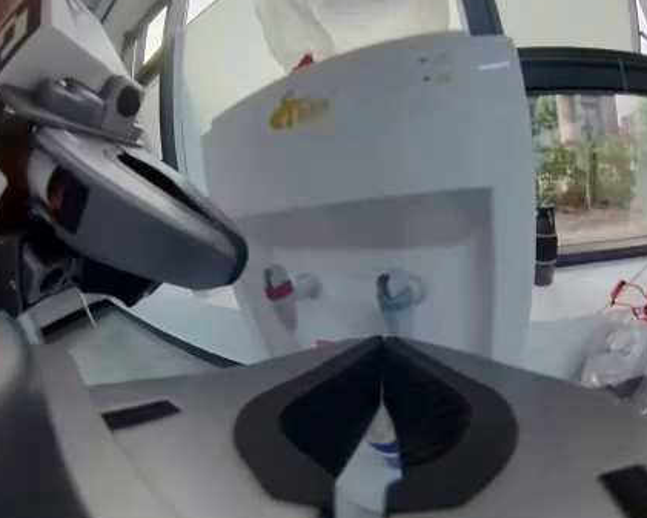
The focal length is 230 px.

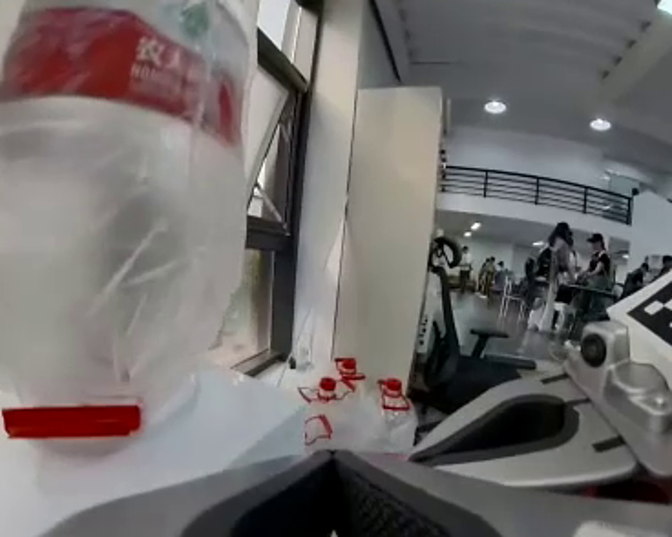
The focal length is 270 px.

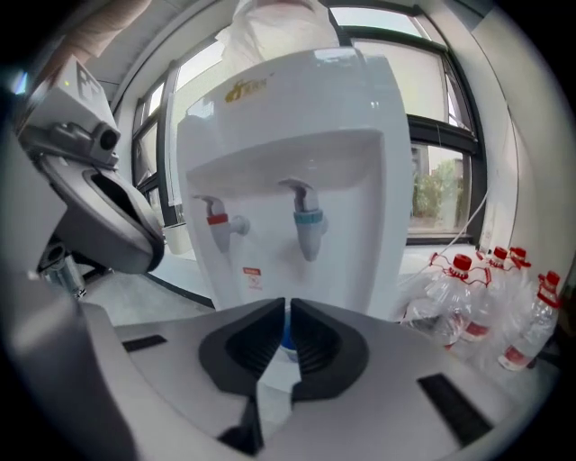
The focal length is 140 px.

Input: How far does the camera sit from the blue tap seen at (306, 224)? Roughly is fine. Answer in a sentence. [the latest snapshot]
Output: Looking through the camera, the blue tap seen at (306, 224) is about 12 centimetres away.
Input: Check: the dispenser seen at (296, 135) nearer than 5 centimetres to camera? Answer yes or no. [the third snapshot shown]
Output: no
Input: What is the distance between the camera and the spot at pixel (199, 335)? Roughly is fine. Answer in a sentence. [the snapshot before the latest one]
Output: The distance from the camera to the spot at pixel (199, 335) is 20 centimetres.
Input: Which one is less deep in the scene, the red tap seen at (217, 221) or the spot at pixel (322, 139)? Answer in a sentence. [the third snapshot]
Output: The red tap seen at (217, 221) and the spot at pixel (322, 139) differ in depth, and the closer of them is the spot at pixel (322, 139).
